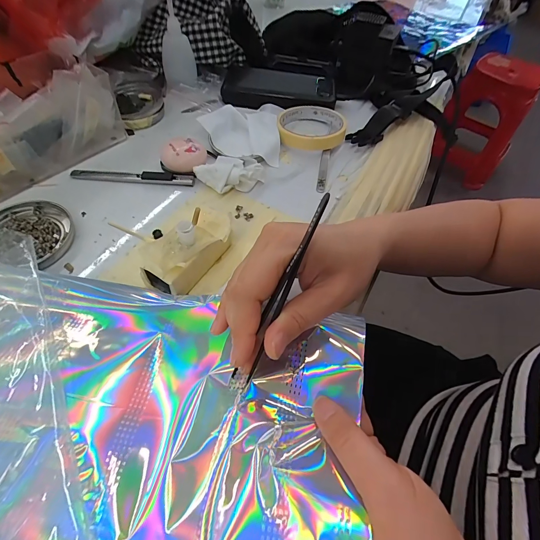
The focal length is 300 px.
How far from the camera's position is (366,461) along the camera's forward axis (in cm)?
15.4

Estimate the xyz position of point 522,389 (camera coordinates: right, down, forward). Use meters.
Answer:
(0.170, 0.080, 0.205)

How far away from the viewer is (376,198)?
0.331 m

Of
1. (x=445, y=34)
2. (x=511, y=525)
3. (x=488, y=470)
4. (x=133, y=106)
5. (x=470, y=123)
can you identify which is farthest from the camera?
(x=470, y=123)

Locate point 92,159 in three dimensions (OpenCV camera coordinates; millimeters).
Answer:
(-202, -126, 348)

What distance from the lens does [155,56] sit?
1.434 ft

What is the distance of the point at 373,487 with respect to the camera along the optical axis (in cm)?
14.5

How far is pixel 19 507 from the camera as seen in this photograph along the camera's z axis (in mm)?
162

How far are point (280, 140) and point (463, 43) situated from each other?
18.62 inches

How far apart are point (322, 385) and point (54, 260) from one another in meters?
0.244

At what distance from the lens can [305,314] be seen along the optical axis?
0.178 m

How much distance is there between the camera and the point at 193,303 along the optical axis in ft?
0.796

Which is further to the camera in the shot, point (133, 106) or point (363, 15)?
point (363, 15)

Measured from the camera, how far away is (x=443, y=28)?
0.717 m

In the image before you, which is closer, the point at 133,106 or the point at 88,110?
the point at 88,110

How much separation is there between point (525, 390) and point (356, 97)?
1.375ft

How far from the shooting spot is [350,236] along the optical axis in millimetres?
205

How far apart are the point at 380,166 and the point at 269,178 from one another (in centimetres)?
13.3

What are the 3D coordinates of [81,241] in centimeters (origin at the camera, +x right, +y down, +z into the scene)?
(-17.2, -2.6, 27.8)

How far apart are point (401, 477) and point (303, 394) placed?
7.7 cm

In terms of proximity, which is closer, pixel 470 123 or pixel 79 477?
pixel 79 477

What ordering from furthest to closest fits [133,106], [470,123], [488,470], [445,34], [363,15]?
[470,123]
[445,34]
[363,15]
[133,106]
[488,470]

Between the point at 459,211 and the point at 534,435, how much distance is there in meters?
0.205
